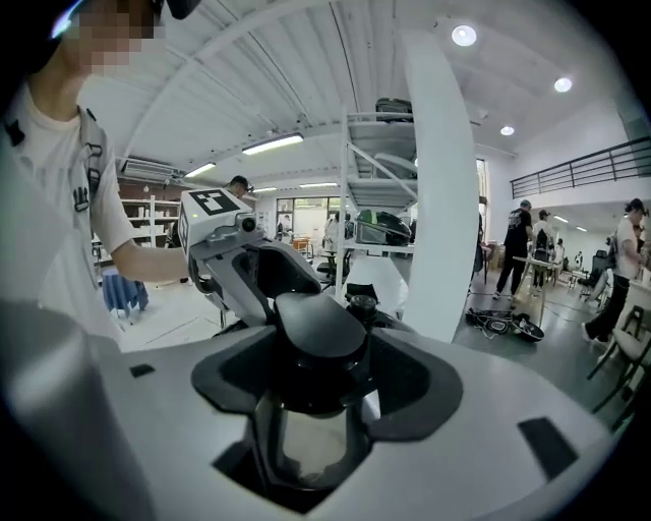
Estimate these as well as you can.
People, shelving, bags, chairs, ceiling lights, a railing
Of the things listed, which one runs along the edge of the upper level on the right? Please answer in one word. Railing
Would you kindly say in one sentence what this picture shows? The picture shows a grey and black device close to the camera in a large indoor workspace, with a person next to it and other people in the background.
Could you tell me how far apart the point at (420, 126) and the white pillar near (439, 184) really are? [cm] A rough figure will do. About 38 cm, straight-line.
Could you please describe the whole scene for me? This is a wide fisheye view of a bright indoor workspace with a white ceiling and several lights. In the foreground is a grey and black device, with a person in a white top beside it holding another part that carries a black-and-white marker. Behind them are a white pillar, metal shelving holding bags, and several people standing near tables and chairs.
Estimate the camera's range to the white pillar near (439, 184). [cm] A rough figure will do. Roughly 57 cm from the viewpoint.
How far does the camera sit from the point at (326, 291)? [cm] A rough figure will do. 276 cm.
